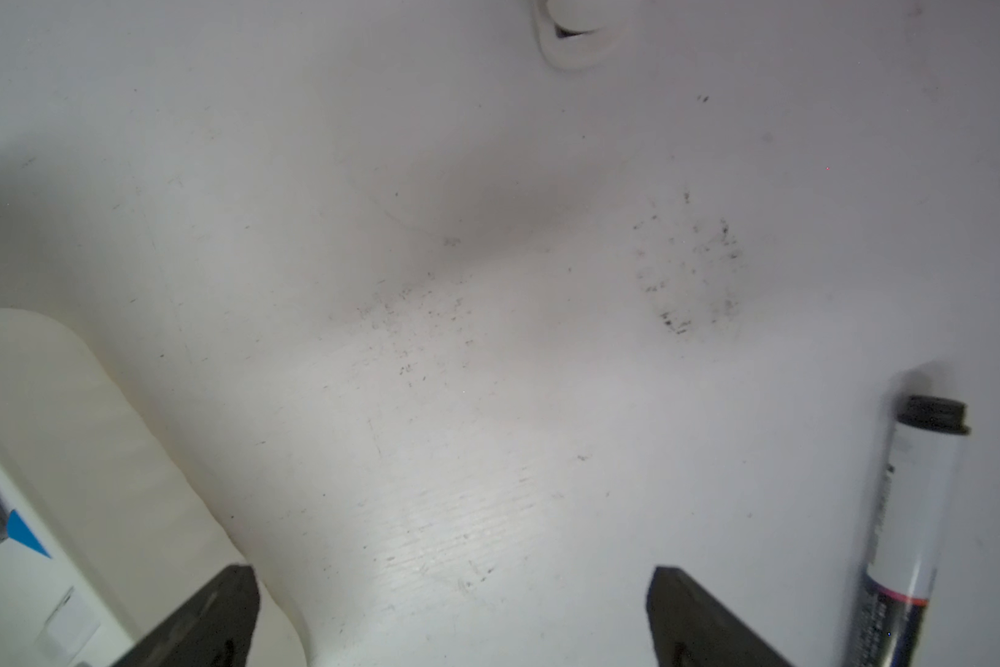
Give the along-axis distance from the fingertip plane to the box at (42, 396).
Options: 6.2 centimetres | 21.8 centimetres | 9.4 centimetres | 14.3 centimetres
6.2 centimetres
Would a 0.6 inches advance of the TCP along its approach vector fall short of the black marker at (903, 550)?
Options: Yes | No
Yes
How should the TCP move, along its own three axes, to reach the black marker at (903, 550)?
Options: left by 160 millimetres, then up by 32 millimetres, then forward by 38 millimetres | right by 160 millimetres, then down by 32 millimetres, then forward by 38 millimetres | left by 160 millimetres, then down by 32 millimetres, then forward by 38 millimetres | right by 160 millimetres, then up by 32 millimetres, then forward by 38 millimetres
right by 160 millimetres, then down by 32 millimetres, then forward by 38 millimetres
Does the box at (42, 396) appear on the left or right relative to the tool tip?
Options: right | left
left
